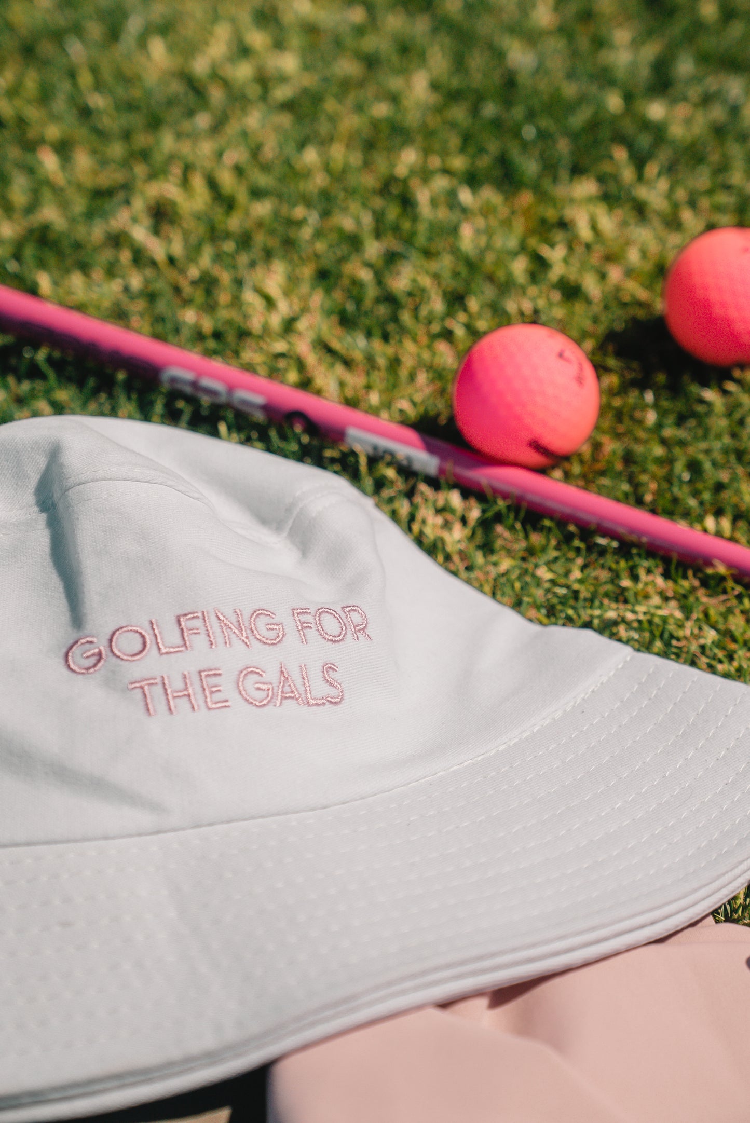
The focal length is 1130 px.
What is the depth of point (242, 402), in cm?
35.7
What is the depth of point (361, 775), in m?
0.242
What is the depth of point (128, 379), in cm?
37.5
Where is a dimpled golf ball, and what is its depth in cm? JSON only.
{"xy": [526, 395], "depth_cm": 32.8}
